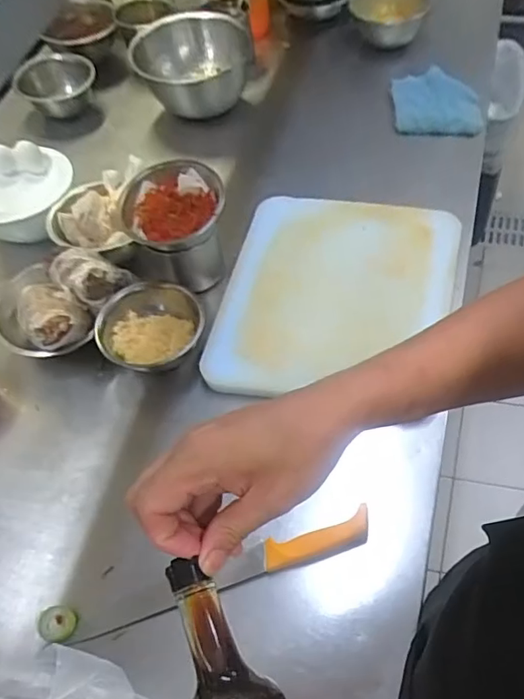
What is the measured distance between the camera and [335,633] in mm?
547

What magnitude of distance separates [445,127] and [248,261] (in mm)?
508

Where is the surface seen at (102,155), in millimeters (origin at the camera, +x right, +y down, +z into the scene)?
(-304, -359, 1264)

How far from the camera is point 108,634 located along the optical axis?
591mm

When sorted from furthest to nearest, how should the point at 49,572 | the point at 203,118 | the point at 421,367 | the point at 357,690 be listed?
the point at 203,118
the point at 49,572
the point at 357,690
the point at 421,367

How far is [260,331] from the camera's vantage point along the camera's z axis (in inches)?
33.60

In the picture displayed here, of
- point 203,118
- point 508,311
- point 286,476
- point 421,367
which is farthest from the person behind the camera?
point 203,118

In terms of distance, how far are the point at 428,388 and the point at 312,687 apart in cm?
39.9

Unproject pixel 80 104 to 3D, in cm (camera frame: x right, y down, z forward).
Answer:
(-34.8, -46.1, 130.7)

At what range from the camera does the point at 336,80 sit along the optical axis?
122.0 centimetres

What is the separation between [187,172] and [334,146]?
464mm

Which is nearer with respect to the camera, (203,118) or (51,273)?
(51,273)

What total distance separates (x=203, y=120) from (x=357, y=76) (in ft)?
1.06

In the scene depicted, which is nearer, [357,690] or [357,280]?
[357,690]

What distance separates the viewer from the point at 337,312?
87.9 cm

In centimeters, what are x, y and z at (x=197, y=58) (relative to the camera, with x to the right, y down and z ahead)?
(-10.9, -55.5, 129.1)

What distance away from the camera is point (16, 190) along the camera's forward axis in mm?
1053

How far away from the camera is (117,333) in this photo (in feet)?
2.78

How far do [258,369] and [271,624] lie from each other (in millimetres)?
381

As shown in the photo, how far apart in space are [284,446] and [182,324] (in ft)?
1.93

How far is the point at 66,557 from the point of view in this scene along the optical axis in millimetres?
669

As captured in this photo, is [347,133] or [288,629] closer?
[288,629]

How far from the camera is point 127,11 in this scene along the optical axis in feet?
4.61
